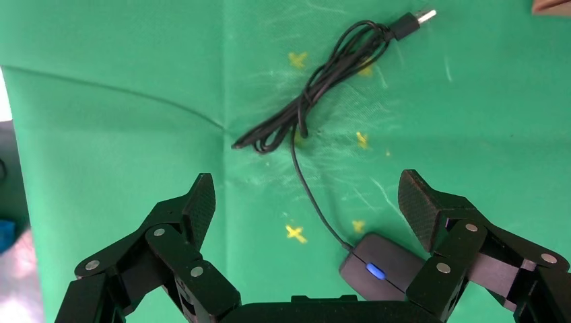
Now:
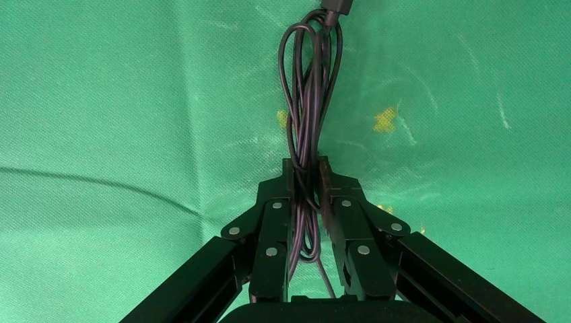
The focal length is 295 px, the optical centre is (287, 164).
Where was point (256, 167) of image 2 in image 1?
[270, 94]
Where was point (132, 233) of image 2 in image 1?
[169, 140]
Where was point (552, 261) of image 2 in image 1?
[476, 184]
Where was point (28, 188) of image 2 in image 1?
[91, 97]
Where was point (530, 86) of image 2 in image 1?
[466, 52]
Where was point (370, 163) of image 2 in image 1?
[353, 98]
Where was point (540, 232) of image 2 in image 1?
[469, 161]
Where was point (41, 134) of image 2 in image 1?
[107, 54]
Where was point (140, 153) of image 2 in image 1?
[183, 76]
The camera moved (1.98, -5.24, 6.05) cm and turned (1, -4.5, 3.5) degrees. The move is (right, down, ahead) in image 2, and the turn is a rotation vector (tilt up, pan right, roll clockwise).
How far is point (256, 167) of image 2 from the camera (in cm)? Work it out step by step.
In image 1: (270, 94)
Lens distortion: small
With the camera's turn undone = (270, 94) rotated by (-1, 4.5, -3.5) degrees = (289, 100)
Shift in y = 100 − 167 = -67 px
Pixels from centre = 100 − 164 = -64 px
Depth = (focal length × move down − pixels from centre × move ahead) ÷ shift = (295 × (-5.24) − (-64) × 6.05) ÷ (-67) = (-1545.8 − (-387.2)) ÷ (-67) = -1158.6 ÷ (-67) = 17.3 cm
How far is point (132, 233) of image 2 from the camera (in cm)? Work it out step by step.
In image 1: (169, 140)
Lens distortion: small
With the camera's turn undone = (169, 140) rotated by (-1, 4.5, -3.5) degrees = (194, 152)
Shift in y = 152 − 233 = -81 px
Pixels from centre = 152 − 164 = -12 px
Depth = (focal length × move down − pixels from centre × move ahead) ÷ shift = (295 × (-5.24) − (-12) × 6.05) ÷ (-81) = (-1545.8 − (-72.6)) ÷ (-81) = -1473.2 ÷ (-81) = 18.2 cm
